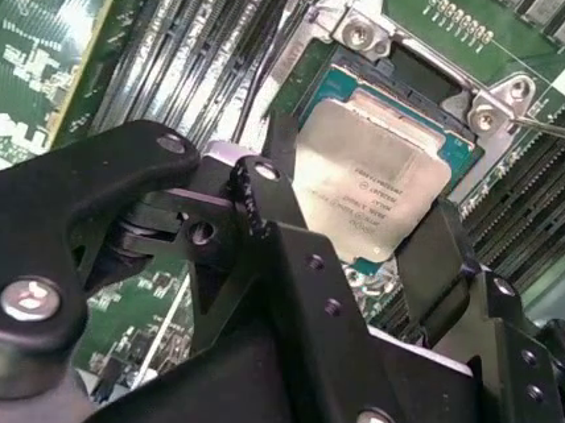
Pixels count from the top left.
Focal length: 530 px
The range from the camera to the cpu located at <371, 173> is fourteen centimetres.
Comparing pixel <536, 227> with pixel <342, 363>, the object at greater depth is pixel <536, 227>.
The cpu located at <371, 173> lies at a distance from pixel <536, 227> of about seven centimetres.
